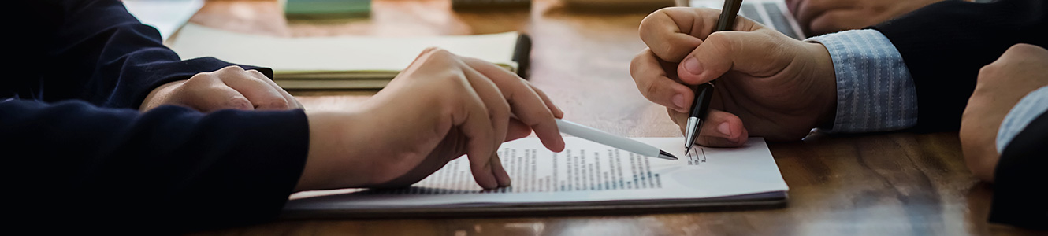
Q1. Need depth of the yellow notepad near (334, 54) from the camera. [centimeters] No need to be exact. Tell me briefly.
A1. The yellow notepad near (334, 54) sits about 103cm away.

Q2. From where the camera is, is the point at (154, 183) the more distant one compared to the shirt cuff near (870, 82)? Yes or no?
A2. no

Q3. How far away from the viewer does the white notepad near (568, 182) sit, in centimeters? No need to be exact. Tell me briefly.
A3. Approximately 69cm.

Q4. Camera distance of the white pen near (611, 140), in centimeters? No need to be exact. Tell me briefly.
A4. The camera is 71cm from the white pen near (611, 140).

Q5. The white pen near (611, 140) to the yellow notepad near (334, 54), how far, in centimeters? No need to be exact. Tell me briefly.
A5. Best guess: 38cm.

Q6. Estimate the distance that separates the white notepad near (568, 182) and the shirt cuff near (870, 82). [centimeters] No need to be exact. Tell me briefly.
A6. Around 22cm, point to point.

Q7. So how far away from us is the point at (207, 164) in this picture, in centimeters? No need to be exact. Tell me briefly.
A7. 62cm.

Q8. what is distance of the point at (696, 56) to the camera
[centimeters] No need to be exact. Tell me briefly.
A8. It's 74cm away.

